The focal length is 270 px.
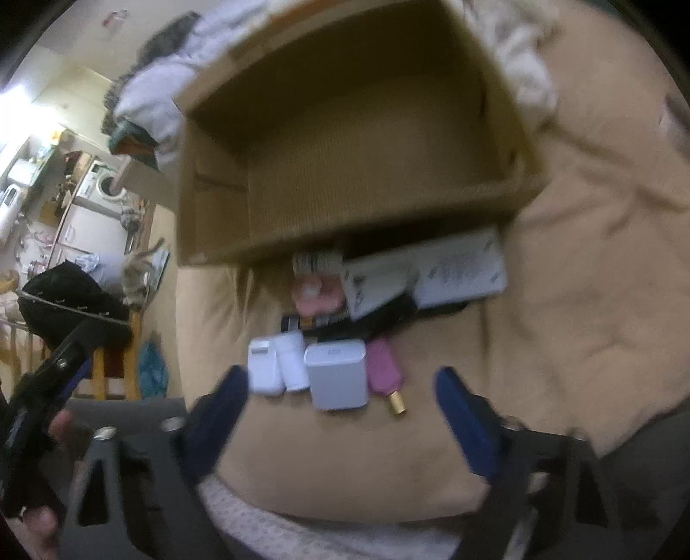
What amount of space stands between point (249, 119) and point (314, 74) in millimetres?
99

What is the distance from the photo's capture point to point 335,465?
7.34 inches

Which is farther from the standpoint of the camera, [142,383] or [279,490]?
[142,383]

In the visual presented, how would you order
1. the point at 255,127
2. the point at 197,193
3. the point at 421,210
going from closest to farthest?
the point at 421,210, the point at 197,193, the point at 255,127

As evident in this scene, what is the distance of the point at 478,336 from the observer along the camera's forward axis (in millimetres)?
163

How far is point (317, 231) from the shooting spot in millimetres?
159

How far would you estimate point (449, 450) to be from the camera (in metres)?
0.152

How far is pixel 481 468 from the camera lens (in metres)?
0.062

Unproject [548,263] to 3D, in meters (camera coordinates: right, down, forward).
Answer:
(0.147, -0.025, 0.147)

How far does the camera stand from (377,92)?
211 mm

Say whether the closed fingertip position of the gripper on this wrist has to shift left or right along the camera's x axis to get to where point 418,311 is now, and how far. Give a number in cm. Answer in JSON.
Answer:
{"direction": "right", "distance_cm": 5.3}

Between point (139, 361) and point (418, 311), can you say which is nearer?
point (418, 311)

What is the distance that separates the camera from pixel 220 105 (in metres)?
0.207

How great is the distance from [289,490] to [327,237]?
0.751 ft

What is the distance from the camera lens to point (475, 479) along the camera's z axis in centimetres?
13.7

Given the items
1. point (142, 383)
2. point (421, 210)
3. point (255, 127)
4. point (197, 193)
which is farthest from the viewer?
point (142, 383)

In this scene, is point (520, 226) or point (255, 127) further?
point (255, 127)

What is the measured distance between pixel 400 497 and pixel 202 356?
26.8cm

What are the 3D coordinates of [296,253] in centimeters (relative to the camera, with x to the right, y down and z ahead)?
(-4.1, -4.0, 22.8)

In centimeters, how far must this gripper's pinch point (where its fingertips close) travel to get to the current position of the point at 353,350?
4.7

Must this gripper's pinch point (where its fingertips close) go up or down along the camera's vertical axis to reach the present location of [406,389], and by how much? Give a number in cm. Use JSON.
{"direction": "down", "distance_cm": 2.8}

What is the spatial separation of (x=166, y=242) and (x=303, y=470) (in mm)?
1779

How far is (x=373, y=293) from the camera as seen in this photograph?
0.638 ft

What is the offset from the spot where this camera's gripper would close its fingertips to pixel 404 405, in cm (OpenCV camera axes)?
(4.2, 3.9, 4.6)

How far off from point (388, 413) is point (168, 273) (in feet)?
5.213

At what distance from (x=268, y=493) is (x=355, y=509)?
97 millimetres

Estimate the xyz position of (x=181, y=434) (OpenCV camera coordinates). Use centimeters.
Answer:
(-5.1, 4.2, 6.4)
